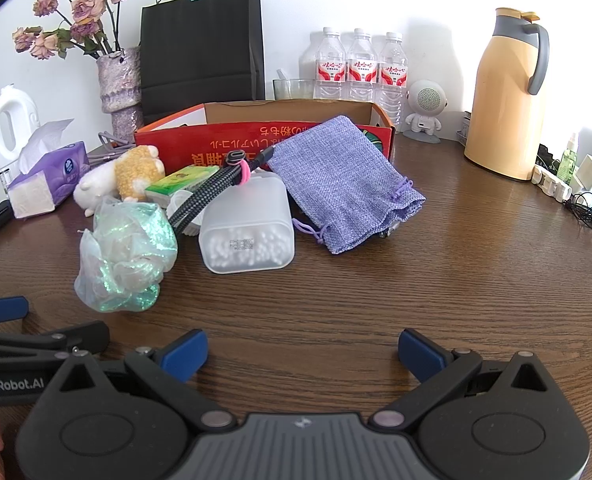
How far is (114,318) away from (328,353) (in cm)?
14.2

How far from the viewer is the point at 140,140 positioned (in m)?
0.33

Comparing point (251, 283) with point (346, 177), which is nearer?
point (251, 283)

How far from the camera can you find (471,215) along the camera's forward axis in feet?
1.00

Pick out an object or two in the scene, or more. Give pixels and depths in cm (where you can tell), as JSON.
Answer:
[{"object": "black bag", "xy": [200, 54], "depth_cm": 47.1}, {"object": "tan thermos", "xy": [504, 94], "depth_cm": 33.2}, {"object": "small robot-shaped speaker", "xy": [423, 110], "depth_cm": 51.4}, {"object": "purple pouch", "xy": [342, 185], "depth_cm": 25.1}, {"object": "green tissue pack", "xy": [181, 180]}, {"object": "braided cable", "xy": [212, 188]}]

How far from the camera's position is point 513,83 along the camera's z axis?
1.024 ft

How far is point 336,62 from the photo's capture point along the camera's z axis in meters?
0.50

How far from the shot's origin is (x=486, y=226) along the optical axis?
11.31 inches

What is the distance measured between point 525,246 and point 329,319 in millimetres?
246

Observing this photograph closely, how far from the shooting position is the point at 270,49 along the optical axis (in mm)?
546

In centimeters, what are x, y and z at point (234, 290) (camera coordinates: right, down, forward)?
(-4.5, 3.7, 21.0)

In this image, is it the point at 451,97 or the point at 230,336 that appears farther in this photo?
the point at 451,97

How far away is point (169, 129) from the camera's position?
0.32 metres

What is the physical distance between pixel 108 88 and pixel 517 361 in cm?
78.3

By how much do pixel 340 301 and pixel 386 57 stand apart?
1.756 ft

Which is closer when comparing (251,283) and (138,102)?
(251,283)

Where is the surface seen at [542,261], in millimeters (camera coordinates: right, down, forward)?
(265, 18, 234)

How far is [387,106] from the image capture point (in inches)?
21.31
